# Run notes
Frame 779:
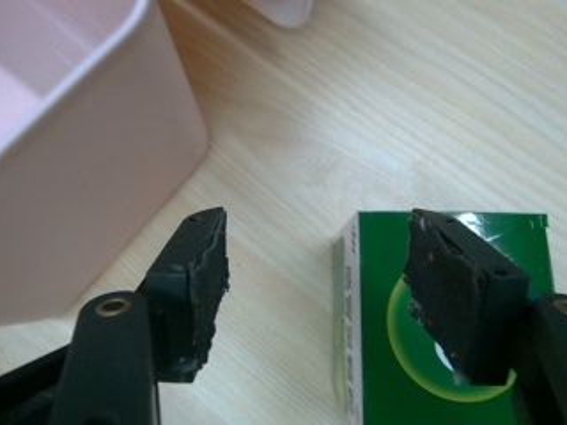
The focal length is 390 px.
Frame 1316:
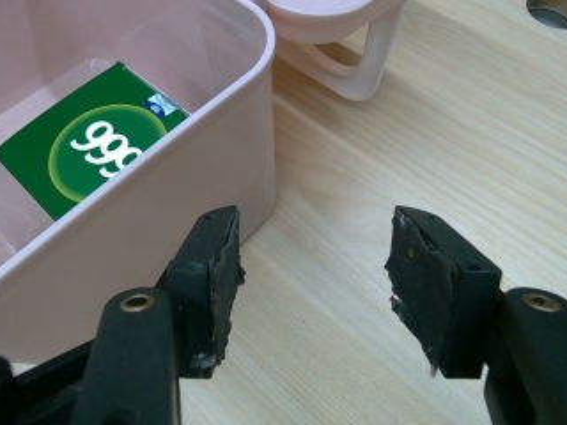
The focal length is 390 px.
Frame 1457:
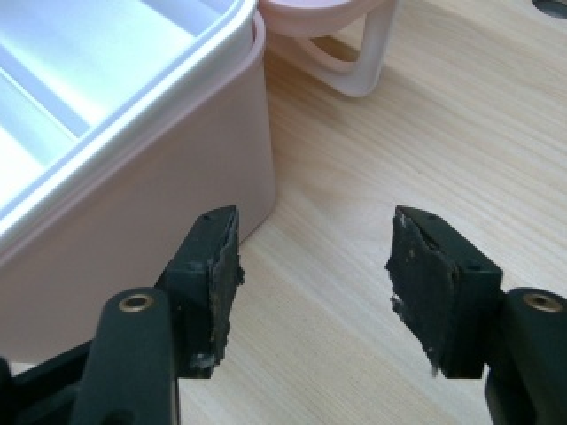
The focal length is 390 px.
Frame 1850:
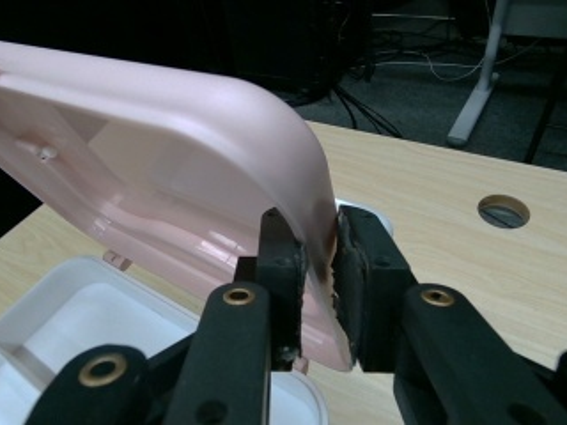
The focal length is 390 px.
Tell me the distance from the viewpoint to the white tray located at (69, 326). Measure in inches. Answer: 10.4 in.
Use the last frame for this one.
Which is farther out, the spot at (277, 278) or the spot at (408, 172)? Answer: The spot at (408, 172).
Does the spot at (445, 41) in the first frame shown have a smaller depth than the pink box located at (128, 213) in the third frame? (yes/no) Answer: No.
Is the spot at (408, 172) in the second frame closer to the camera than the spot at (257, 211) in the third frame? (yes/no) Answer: No.
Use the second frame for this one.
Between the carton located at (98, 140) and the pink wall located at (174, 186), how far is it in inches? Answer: 2.6 in.
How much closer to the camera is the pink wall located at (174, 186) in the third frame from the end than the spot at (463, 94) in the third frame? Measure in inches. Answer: 5.5 in.
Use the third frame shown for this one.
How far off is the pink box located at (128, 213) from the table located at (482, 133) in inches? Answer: 9.2 in.
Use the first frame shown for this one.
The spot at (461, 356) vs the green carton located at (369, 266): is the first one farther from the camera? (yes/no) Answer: No.
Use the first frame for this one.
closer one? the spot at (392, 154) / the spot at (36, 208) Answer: The spot at (36, 208).
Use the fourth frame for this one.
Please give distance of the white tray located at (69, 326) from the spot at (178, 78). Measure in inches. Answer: 9.4 in.
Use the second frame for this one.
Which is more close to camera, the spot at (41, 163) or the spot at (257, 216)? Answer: The spot at (41, 163).
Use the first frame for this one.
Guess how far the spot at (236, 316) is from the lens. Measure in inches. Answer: 8.5 in.
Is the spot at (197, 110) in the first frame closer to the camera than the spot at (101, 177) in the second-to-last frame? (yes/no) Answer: No.
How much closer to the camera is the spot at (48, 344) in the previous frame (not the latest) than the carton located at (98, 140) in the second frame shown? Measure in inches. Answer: 1.5 in.
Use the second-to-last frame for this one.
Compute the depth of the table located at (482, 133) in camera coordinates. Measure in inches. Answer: 10.2 in.
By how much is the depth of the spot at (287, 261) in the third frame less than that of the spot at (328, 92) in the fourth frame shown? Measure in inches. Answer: 60.3 in.
